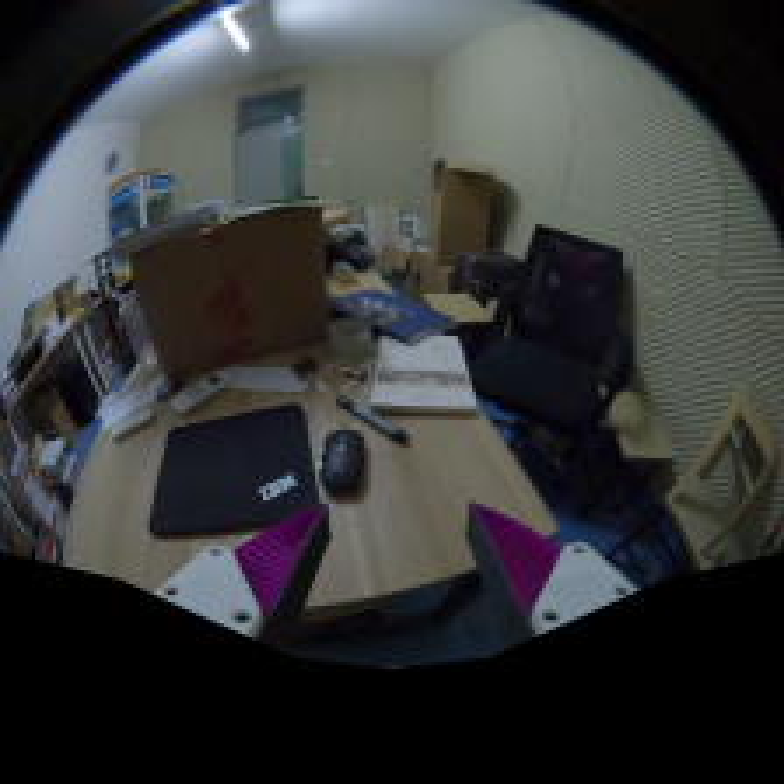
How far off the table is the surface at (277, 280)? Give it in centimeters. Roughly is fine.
approximately 17 cm
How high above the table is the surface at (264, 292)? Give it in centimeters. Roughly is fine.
approximately 15 cm
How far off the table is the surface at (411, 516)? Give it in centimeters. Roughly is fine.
approximately 0 cm
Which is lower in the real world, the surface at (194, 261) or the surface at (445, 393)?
the surface at (445, 393)
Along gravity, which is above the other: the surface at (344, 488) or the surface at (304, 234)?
the surface at (304, 234)
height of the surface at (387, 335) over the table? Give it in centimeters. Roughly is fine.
approximately 2 cm
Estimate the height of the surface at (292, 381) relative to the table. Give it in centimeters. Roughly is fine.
approximately 0 cm
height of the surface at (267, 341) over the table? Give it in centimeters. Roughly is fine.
approximately 4 cm
